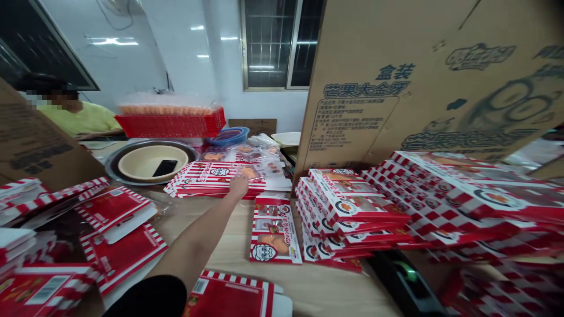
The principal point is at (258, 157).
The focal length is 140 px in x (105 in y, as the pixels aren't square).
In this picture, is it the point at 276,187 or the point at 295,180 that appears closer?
the point at 295,180

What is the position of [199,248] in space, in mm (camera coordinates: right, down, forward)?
(-96, 196, 225)

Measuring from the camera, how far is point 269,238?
391 millimetres

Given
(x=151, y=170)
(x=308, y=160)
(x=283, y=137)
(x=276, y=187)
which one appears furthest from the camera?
(x=283, y=137)

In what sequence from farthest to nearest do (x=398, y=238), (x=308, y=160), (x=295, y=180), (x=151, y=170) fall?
(x=151, y=170)
(x=295, y=180)
(x=308, y=160)
(x=398, y=238)

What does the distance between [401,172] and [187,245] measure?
1.514 feet

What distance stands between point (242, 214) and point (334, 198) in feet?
1.08

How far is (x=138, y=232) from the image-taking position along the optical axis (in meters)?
0.40

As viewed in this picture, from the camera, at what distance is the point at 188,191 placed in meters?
0.52

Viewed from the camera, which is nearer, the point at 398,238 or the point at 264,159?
the point at 398,238

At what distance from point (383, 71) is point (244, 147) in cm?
65.3

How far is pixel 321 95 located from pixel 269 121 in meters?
1.75

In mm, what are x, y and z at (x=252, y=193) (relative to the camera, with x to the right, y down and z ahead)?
(-25, 205, 586)

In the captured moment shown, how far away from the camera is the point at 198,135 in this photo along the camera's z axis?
0.74 meters

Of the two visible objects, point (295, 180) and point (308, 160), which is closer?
point (308, 160)

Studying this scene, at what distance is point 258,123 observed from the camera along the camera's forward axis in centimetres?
201.9

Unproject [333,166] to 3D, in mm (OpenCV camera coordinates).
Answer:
(240, 39, 446)

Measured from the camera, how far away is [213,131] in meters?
0.71

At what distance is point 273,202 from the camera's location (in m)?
0.57

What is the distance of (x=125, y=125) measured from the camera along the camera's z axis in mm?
672

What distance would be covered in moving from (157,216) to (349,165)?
68.1 cm

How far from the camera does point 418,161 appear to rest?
287mm

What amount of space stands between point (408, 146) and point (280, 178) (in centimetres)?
43.2
